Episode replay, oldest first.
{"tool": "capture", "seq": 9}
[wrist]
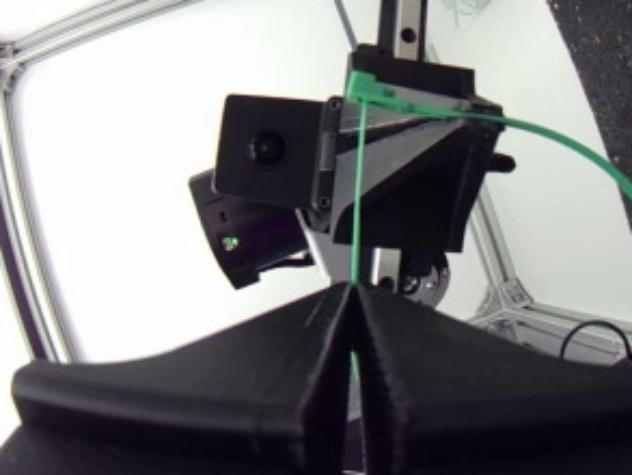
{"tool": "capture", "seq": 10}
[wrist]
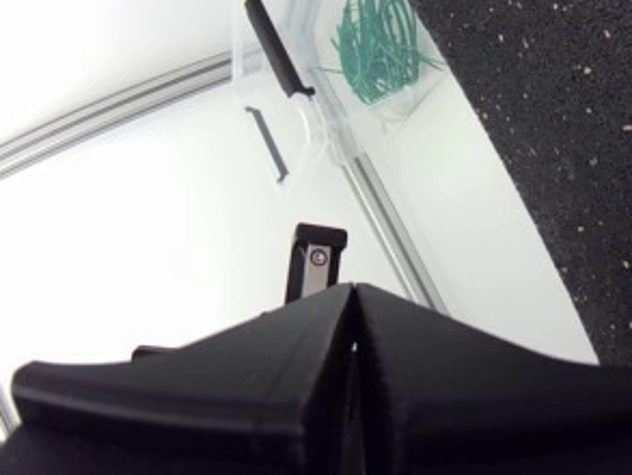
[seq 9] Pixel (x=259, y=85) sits 79.2 centimetres from the camera.
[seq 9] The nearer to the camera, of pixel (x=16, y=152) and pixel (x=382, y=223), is pixel (x=382, y=223).
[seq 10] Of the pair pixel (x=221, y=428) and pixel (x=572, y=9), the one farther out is pixel (x=572, y=9).
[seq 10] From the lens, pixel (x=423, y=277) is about 78.4 centimetres away.
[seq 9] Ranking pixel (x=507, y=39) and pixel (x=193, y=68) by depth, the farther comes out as pixel (x=193, y=68).
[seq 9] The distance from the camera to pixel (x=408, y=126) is 12.5 centimetres.
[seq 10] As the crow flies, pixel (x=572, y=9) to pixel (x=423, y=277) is 55.3 centimetres.
